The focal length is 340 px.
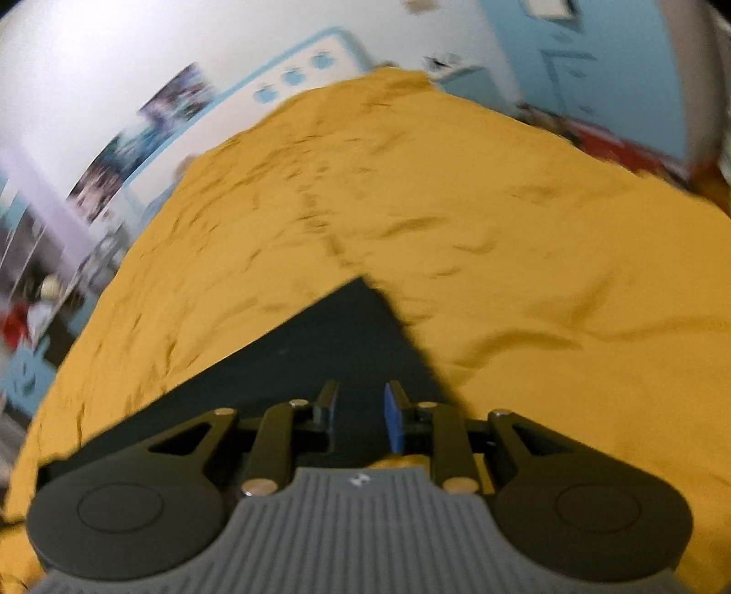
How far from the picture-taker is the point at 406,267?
12.29 inches

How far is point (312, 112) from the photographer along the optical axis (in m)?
1.076

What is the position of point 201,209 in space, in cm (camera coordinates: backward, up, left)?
(-114.1, 36.1, 59.2)

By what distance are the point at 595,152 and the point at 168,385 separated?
5.822ft

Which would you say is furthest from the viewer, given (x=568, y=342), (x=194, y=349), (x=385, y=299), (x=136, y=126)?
(x=136, y=126)

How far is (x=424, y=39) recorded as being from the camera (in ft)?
4.267

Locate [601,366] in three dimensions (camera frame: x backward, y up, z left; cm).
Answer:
(-14.8, -3.2, -12.7)

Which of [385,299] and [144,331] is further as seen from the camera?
[144,331]

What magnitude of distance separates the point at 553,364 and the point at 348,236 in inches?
12.21

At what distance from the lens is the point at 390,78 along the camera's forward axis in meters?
1.006

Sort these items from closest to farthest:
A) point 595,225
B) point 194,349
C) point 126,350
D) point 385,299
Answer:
point 595,225, point 385,299, point 194,349, point 126,350

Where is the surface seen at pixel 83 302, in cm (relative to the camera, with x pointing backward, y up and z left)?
(-156.3, 2.3, 167.2)

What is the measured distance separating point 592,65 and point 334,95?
0.979 m

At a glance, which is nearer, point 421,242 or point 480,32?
point 421,242

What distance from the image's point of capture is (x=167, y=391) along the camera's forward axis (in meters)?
0.417

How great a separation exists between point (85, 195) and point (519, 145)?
2.287 metres

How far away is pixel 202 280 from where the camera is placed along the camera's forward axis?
648 mm

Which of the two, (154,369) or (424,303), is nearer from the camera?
(424,303)

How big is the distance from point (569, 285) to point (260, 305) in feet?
1.103

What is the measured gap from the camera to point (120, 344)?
700mm

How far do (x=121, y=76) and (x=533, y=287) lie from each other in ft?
6.978

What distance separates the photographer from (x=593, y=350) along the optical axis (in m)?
0.157

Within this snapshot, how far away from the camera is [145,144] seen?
1.460 m
